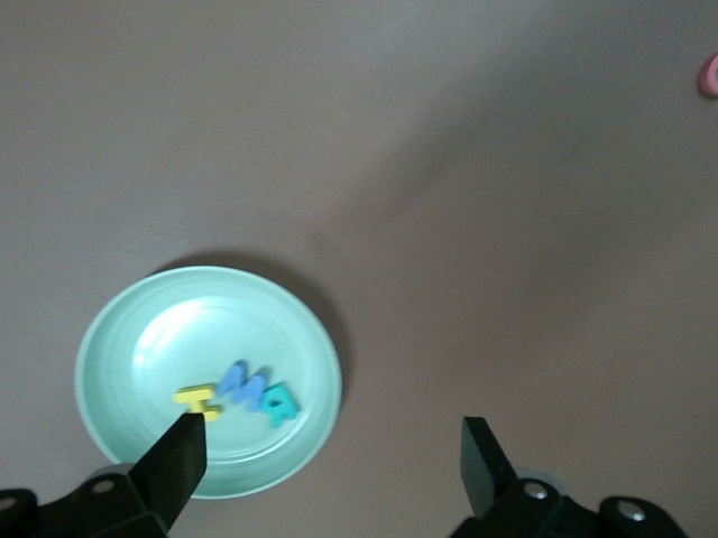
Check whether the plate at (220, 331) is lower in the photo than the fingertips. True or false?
false

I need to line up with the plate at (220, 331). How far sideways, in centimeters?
10.5 centimeters left

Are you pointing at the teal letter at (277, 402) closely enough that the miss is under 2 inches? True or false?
false

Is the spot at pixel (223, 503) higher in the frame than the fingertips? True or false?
false

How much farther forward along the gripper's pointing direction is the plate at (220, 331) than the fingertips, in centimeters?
18.7 centimeters

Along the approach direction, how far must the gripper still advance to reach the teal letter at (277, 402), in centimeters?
19.6 centimeters

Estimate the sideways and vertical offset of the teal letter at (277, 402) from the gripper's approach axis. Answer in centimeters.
6.1 centimeters left, 6.4 centimeters down

